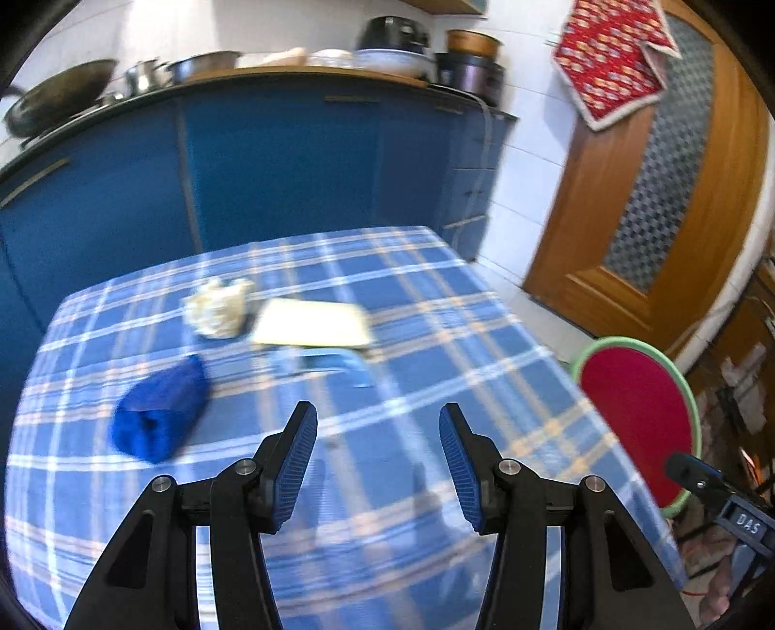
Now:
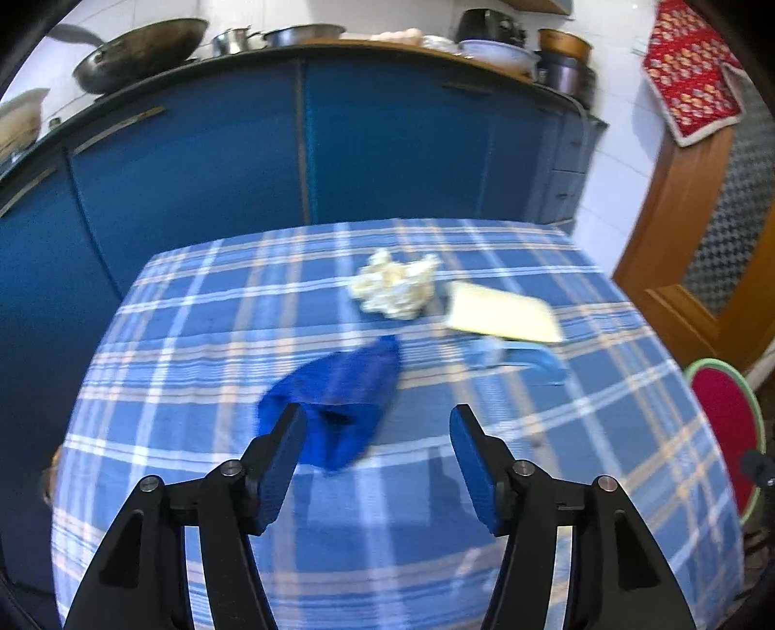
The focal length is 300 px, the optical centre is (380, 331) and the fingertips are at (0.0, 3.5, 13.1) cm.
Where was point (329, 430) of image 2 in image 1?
[148, 432]
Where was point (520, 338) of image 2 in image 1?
[320, 344]
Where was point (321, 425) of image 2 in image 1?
[143, 428]
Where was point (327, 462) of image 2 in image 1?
[150, 457]
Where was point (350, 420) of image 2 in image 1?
[157, 424]
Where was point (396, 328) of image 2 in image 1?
[221, 346]
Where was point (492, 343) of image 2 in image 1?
[290, 352]
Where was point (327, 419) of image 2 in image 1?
[147, 424]
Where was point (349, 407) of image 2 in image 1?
[153, 412]
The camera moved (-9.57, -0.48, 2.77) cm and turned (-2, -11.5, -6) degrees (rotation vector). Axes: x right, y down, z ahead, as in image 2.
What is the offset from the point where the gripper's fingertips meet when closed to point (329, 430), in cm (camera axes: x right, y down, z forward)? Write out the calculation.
In image 1: (148, 432)
Lens distortion: too large to triangulate
Depth by eye ~ 13.8 cm
Right of the camera ~ -2.5 cm
Down from the camera ~ 4.8 cm
From the fingertips = (right, down, depth) - fingertips = (-2.5, 4.8, 13.8) - (0.0, 3.5, 13.1) = (-2.5, 1.3, 0.7) cm
If I closed now, would that point be between the fingertips? maybe
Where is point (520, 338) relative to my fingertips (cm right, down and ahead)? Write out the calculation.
In image 1: (320, 344)
Lens distortion: too large to triangulate
Depth by eye ~ 18.8 cm
Right of the camera ~ 9.5 cm
Down from the camera ~ 0.5 cm
From the fingertips = (right, down, depth) - fingertips = (9.5, 0.5, 18.8) - (0.0, 3.5, 13.1) = (9.5, -3.0, 5.7) cm
If I closed now, would that point be between the fingertips? no
